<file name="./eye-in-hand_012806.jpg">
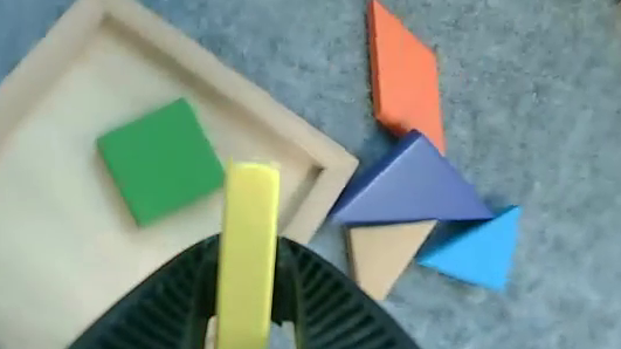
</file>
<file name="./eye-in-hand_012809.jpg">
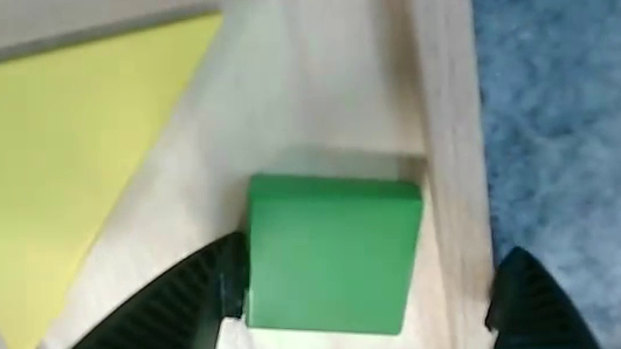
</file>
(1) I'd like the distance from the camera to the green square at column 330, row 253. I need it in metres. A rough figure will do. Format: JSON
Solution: {"value_m": 0.11}
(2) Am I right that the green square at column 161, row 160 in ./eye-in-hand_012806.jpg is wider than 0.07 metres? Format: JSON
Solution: {"value": false}
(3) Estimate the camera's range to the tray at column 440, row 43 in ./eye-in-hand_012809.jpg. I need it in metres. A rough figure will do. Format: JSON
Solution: {"value_m": 0.09}
